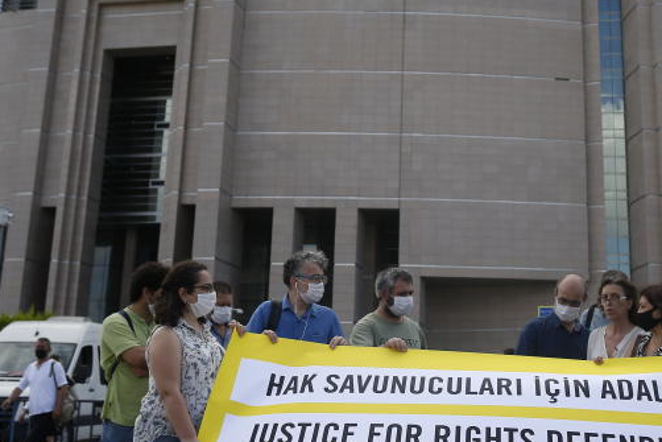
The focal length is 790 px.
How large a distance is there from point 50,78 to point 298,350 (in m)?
35.9

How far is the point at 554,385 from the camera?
4.65 meters

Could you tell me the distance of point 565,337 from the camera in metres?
5.50

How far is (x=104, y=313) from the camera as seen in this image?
40.1 m

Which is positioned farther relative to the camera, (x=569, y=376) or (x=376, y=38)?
(x=376, y=38)

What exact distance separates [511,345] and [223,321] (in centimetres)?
2827

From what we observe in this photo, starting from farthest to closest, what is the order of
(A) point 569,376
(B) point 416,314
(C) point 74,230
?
1. (C) point 74,230
2. (B) point 416,314
3. (A) point 569,376

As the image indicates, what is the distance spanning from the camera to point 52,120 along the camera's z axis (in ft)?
124

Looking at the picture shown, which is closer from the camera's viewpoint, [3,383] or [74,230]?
[3,383]

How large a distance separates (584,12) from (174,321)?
3458 cm

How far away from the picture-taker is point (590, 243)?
3318 centimetres

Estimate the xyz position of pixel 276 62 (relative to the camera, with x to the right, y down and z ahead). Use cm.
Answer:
(-238, -711, 3589)

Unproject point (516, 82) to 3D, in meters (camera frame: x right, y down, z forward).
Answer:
(8.18, -6.13, 33.94)

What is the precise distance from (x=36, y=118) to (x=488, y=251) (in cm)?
2114

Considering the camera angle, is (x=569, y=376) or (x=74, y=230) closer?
(x=569, y=376)

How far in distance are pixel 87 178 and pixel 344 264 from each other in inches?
498

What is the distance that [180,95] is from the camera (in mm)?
35900

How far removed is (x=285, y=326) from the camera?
5.50 m

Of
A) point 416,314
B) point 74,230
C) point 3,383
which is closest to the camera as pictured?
point 3,383

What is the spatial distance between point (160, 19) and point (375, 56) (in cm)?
1051

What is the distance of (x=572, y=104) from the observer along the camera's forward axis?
111 feet

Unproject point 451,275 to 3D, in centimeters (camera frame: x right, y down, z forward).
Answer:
(508, 228, 3271)

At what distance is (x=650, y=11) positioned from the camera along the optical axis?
35.3 m
